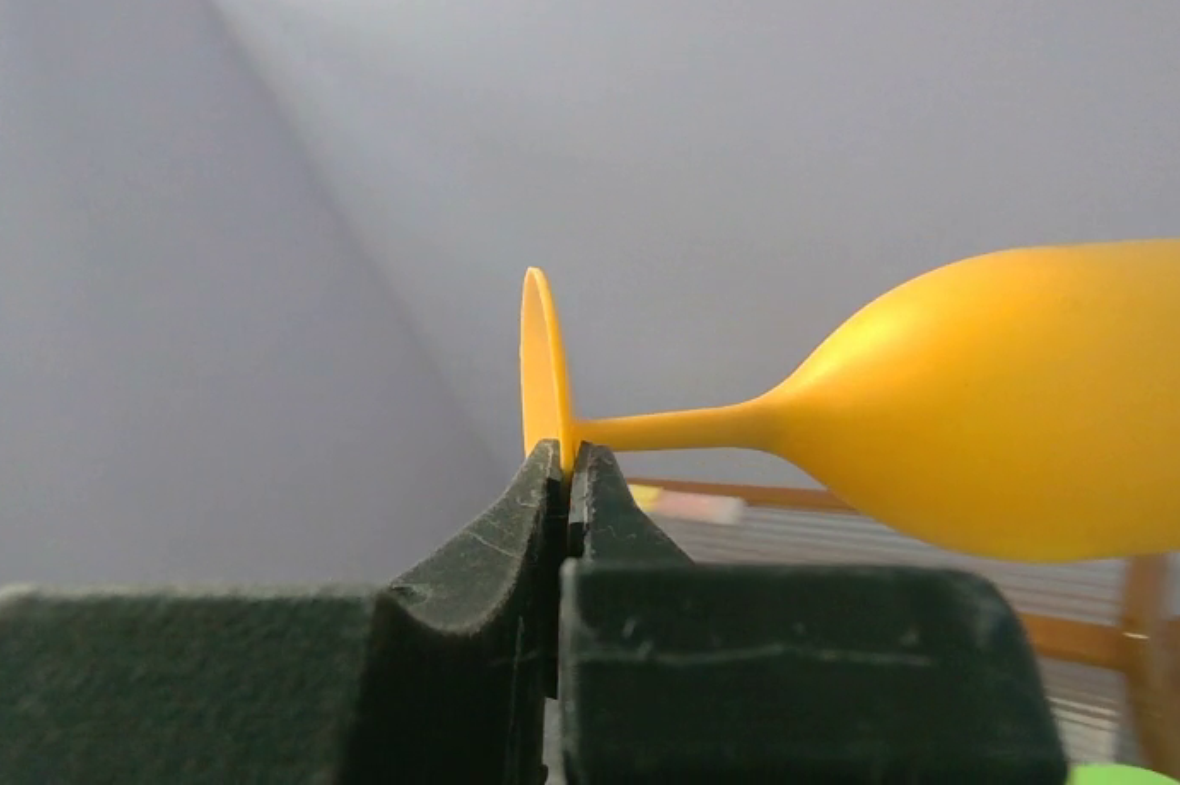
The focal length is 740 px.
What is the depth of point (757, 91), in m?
0.513
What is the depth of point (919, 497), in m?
0.157
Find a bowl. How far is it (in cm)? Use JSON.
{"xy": [1064, 401], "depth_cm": 14.7}
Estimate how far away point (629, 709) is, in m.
0.030
